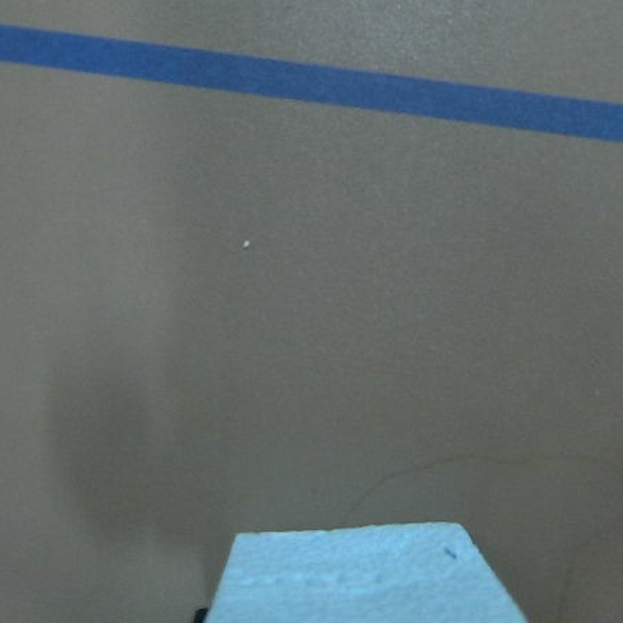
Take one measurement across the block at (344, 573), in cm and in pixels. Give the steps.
Real size ≈ 5.8 cm
Edges: (224, 573), (492, 573)
Size in pixels = 492 - 224 = 268 px
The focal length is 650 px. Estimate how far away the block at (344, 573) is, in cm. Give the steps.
Depth = focal length * real size / size in pixels = 650 * 5.8 / 268 = 14.1 cm
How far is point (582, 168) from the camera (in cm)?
17.3
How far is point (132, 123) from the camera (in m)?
0.18
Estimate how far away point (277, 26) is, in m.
0.18
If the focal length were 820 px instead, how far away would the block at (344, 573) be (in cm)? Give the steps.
Depth = focal length * real size / size in pixels = 820 * 5.8 / 268 = 17.7 cm
